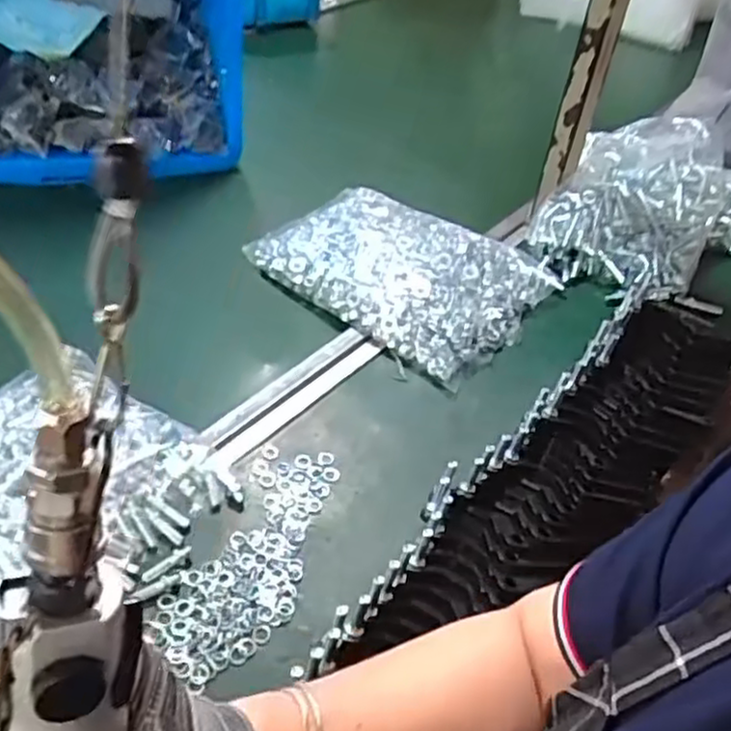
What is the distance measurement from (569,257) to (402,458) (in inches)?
13.54

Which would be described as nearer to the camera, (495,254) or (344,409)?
(344,409)

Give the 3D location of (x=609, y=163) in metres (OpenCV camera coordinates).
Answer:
(0.292, -0.242, 0.875)

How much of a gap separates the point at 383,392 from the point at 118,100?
0.508m

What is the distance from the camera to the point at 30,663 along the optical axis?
22.7 centimetres

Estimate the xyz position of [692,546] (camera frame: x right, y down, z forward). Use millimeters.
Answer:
(138, 76, 308)

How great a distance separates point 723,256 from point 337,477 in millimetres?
577

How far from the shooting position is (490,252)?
77.7 cm

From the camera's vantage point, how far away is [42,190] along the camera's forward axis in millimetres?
862

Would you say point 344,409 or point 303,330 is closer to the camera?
point 344,409

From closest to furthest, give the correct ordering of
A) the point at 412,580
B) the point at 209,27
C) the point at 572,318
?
the point at 412,580
the point at 572,318
the point at 209,27

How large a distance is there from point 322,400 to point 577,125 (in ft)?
1.335

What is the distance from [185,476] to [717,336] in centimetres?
55.5

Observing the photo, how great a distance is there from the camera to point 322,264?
29.37 inches

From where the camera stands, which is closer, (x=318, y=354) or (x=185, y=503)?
(x=185, y=503)

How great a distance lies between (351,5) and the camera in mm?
1495

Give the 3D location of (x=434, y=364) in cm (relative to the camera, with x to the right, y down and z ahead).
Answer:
(6.4, -0.1, 68.2)

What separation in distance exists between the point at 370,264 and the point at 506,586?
354 mm

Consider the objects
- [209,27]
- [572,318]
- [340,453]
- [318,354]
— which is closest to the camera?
[340,453]

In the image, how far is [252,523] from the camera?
55.1 centimetres

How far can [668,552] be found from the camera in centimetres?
32.3

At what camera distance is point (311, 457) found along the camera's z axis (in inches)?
23.83

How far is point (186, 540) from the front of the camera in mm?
533
